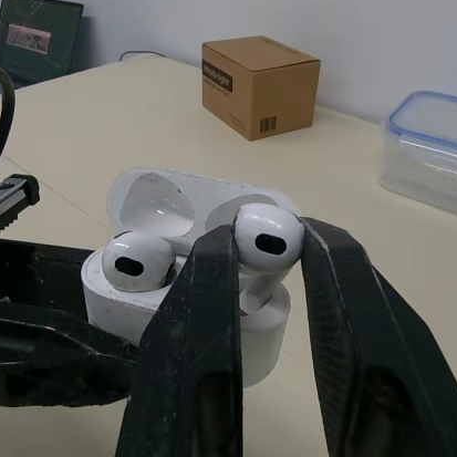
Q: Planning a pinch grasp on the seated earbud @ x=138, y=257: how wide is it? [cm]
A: Looks like 1.7 cm.
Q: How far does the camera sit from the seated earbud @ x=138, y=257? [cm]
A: Roughly 9.8 cm.
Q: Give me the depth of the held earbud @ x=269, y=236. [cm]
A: About 9.2 cm.
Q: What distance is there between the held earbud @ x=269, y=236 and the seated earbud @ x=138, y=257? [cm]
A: Roughly 3.0 cm.
